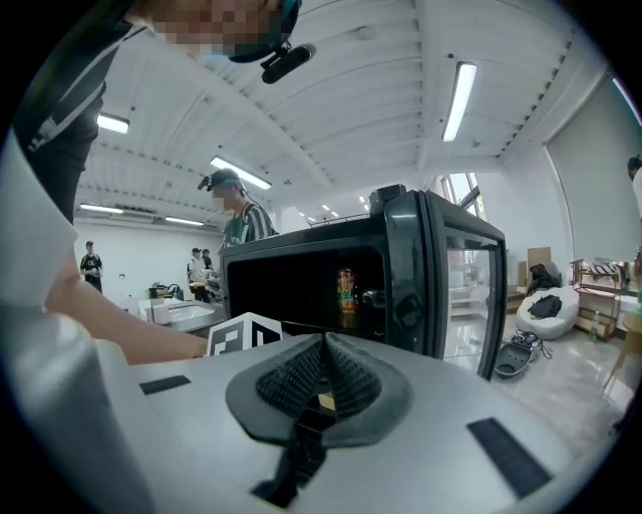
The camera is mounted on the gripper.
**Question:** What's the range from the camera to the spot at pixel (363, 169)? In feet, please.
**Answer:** 9.5

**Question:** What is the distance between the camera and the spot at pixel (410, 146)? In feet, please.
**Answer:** 6.9

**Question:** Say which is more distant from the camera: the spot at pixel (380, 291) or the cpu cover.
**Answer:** not in the image

